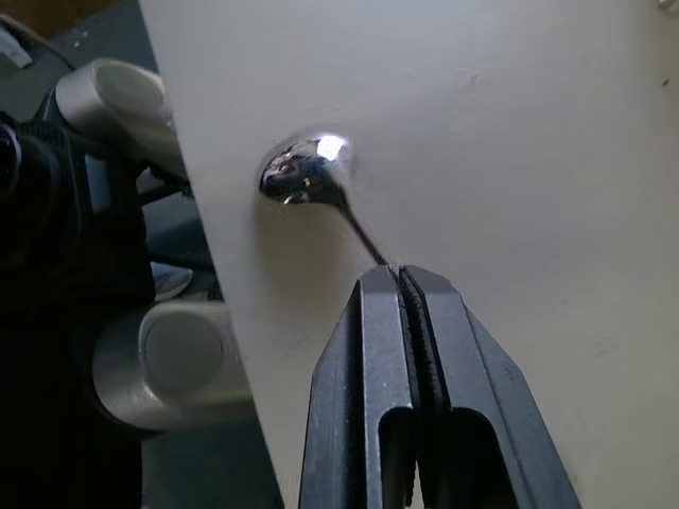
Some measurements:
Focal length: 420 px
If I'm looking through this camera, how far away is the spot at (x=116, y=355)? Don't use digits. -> twenty-nine centimetres
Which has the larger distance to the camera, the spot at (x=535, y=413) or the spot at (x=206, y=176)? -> the spot at (x=206, y=176)
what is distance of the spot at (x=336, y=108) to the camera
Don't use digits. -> nineteen centimetres
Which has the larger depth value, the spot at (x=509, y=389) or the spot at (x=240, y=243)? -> the spot at (x=240, y=243)
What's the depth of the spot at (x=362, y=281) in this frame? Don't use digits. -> eight centimetres
